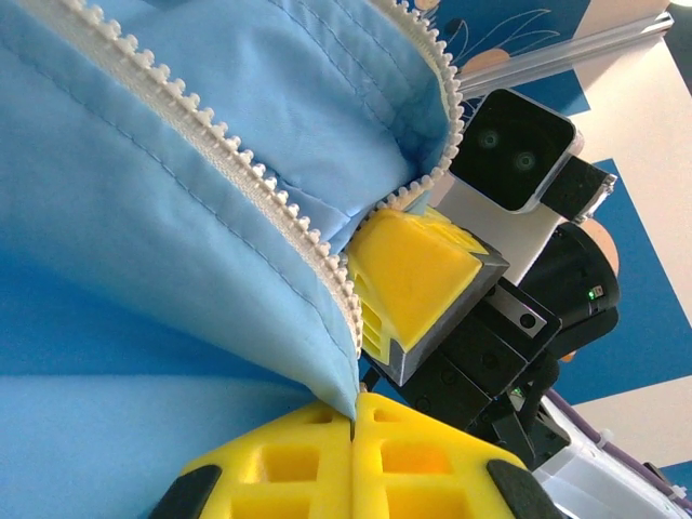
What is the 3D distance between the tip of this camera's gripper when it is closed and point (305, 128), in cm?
7.1

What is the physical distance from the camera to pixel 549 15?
798mm

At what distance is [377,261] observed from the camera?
113 mm

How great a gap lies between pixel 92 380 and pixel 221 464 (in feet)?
0.14

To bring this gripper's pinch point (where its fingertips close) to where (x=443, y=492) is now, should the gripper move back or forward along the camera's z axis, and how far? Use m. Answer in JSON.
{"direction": "back", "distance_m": 0.035}

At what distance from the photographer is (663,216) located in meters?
0.81

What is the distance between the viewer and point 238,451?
68 mm

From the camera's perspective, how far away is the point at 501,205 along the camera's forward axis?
0.18 metres

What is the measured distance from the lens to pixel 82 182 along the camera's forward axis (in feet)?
0.23

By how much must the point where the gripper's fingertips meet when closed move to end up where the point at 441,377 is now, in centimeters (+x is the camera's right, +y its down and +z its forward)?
(3.6, 1.2, 7.4)

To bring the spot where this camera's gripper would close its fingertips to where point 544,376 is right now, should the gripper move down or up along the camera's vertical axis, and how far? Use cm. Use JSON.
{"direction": "down", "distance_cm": 4.1}

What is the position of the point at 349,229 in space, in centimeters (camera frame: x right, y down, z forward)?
(0.1, -0.8, 11.1)

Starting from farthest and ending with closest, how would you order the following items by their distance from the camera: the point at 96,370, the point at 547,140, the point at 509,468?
1. the point at 547,140
2. the point at 96,370
3. the point at 509,468

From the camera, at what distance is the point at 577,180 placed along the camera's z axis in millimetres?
168

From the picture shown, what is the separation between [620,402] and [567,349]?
0.63 metres

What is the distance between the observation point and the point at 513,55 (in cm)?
88.3

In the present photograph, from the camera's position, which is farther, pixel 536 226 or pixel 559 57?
pixel 559 57

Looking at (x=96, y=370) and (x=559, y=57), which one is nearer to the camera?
(x=96, y=370)

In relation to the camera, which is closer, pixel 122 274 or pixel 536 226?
pixel 122 274

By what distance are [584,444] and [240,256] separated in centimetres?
34.0

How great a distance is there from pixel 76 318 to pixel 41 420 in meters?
0.02

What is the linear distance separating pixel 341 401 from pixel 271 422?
1.4 cm

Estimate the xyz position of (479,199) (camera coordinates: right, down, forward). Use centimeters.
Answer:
(5.9, -2.6, 18.8)

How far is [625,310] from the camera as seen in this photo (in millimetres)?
780

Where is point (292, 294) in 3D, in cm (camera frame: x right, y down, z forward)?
(-1.0, 0.7, 8.0)

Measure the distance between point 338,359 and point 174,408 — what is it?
0.125 ft

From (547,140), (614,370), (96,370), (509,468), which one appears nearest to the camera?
(509,468)
